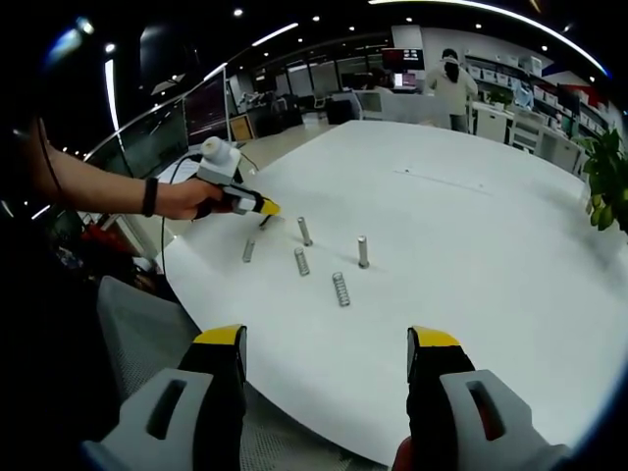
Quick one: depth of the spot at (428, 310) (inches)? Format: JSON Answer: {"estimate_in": 9.5}
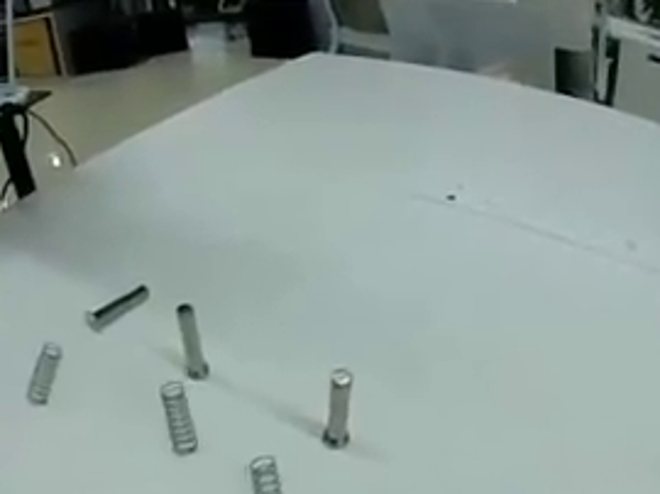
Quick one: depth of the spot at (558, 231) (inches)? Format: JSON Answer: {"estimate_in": 20.8}
